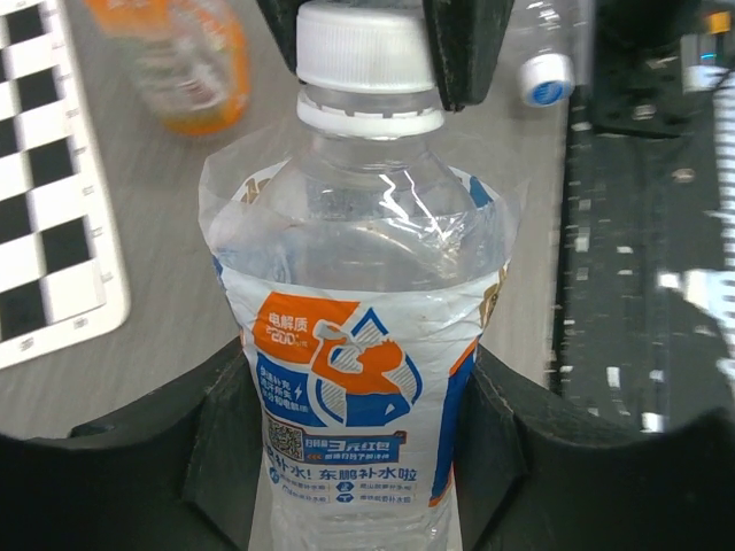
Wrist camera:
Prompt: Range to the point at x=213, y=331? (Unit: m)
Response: 0.332m

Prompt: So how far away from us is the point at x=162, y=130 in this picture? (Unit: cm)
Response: 38.5cm

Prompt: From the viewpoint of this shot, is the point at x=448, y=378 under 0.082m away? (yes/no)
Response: no

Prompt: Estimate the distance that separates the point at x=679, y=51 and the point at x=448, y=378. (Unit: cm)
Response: 40.8cm

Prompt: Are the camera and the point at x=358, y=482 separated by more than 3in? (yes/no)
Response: yes

